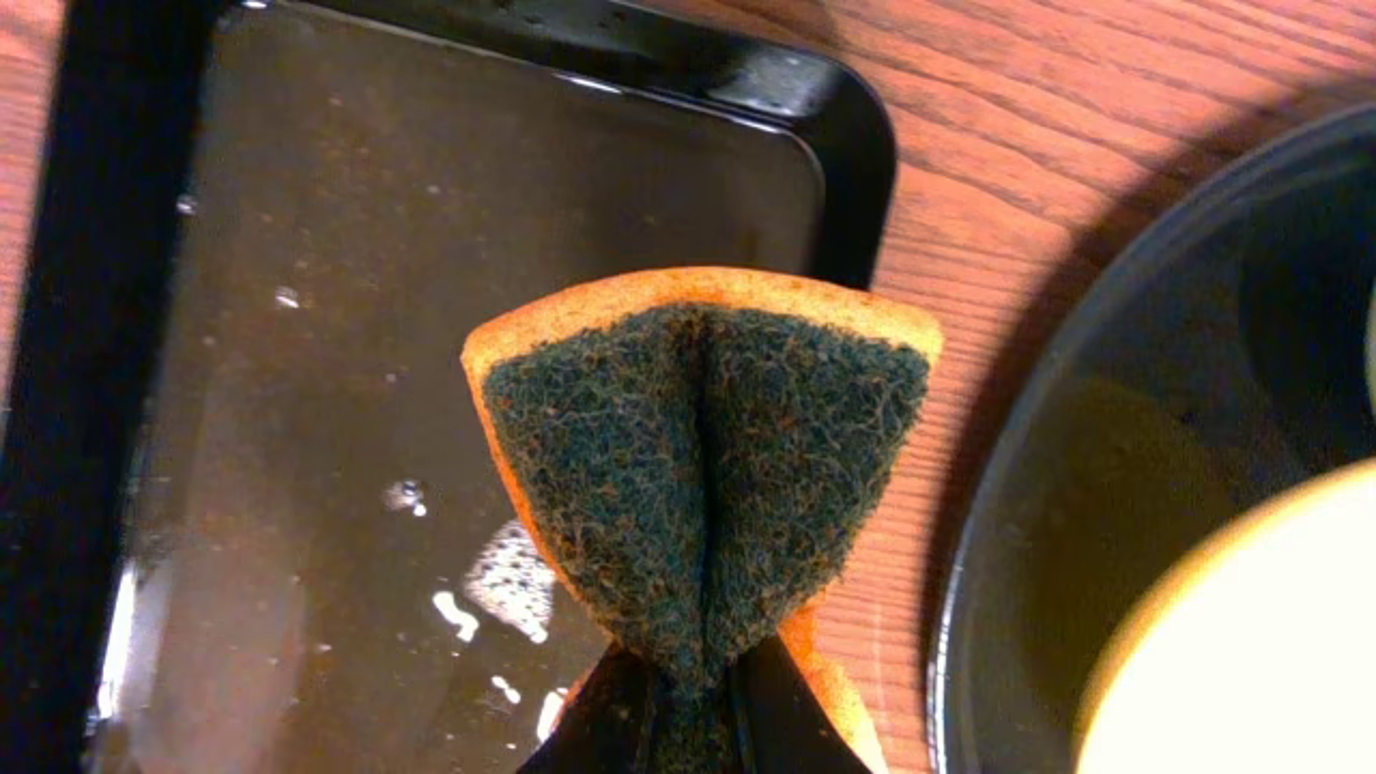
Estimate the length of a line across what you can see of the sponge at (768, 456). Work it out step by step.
Physical size ≈ 4.8 cm
Edge pixels: (555, 571), (928, 371)
Size in pixels = √((928 - 555)² + (571 - 371)²) = 423 px
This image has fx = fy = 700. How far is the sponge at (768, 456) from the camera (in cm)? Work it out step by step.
Distance = focal length × physical size / size in pixels = 700 × 4.8 / 423 = 7.9 cm
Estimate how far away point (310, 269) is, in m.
0.19
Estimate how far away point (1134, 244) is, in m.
0.20
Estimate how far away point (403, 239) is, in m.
0.19
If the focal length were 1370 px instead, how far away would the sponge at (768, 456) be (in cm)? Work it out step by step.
Distance = focal length × physical size / size in pixels = 1370 × 4.8 / 423 = 15.5 cm
